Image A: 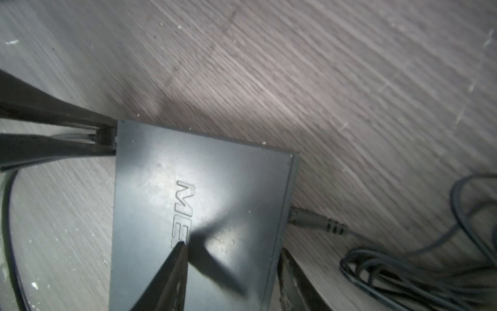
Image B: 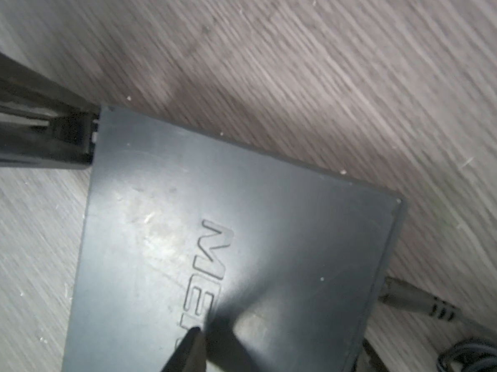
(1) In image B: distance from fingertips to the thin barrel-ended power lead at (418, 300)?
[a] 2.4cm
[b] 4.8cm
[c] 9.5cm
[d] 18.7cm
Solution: [b] 4.8cm
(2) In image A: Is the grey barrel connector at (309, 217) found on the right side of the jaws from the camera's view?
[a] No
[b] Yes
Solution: [b] Yes
